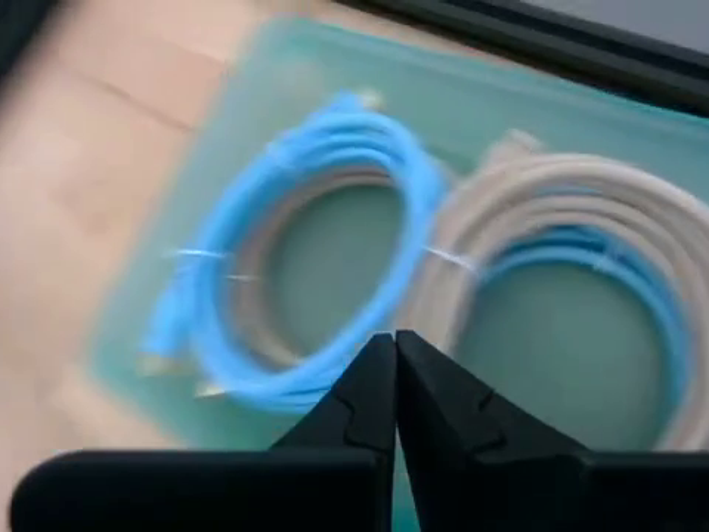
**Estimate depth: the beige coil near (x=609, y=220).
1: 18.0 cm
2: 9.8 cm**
1

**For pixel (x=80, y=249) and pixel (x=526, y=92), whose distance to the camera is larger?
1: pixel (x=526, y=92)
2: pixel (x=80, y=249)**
2

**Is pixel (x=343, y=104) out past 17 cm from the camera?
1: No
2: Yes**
2

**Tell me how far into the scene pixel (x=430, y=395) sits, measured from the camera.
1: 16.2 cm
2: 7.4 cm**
2

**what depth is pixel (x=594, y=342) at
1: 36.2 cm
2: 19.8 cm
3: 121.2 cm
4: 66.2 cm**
2

